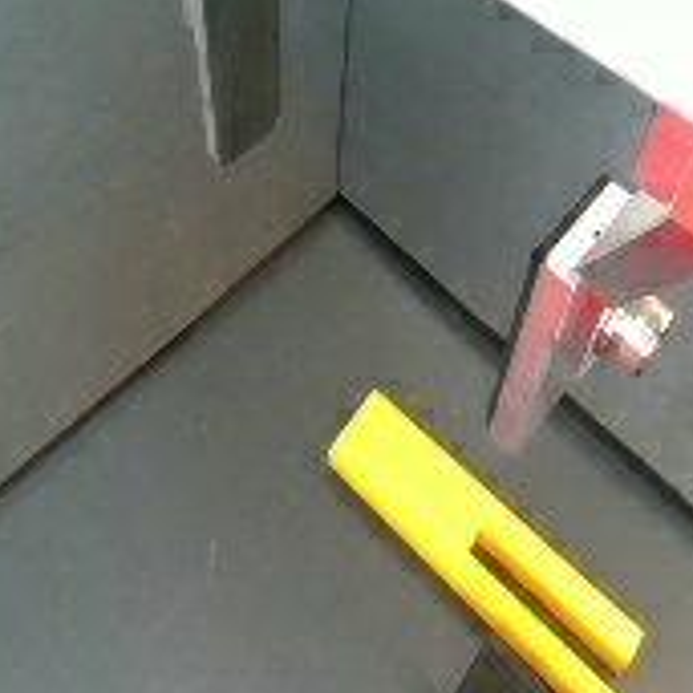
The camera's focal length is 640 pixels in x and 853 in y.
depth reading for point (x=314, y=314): 38 centimeters
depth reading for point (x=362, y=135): 41 centimeters
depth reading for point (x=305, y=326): 37 centimeters
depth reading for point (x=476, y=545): 31 centimeters
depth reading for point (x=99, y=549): 30 centimeters
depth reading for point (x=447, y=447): 33 centimeters
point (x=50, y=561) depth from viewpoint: 29 centimeters
